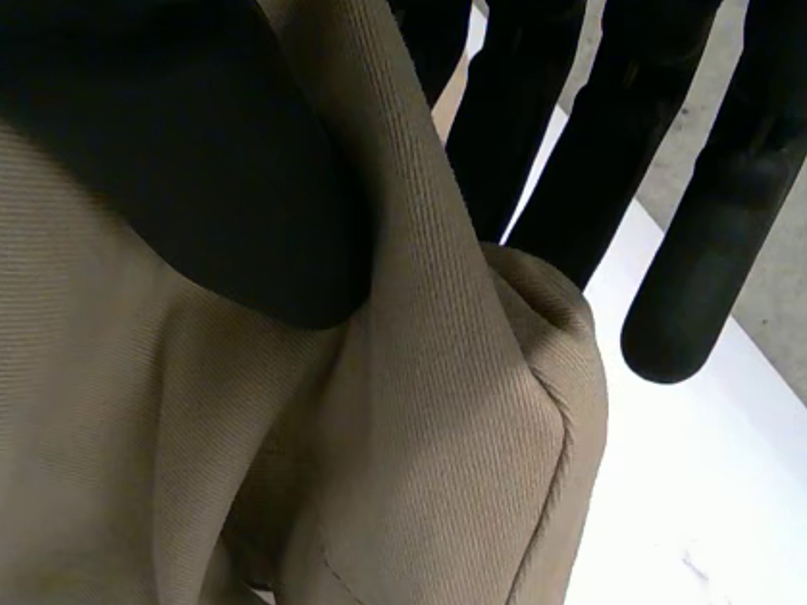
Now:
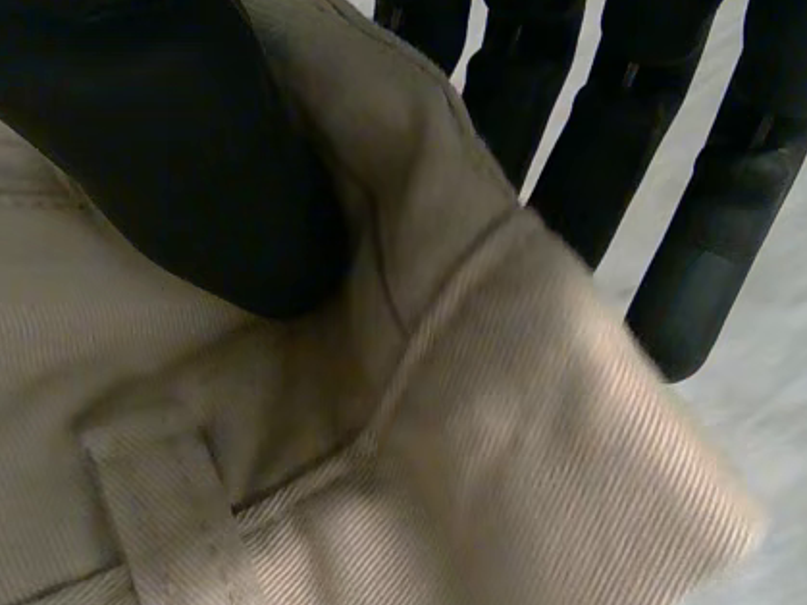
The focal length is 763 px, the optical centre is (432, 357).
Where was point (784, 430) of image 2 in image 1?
out of view
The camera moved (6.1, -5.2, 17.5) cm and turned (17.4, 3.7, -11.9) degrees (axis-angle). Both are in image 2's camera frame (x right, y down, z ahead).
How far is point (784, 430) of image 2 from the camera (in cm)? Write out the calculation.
Match in image 1: out of view, so can't triangulate
Depth ≈ 47.4 cm
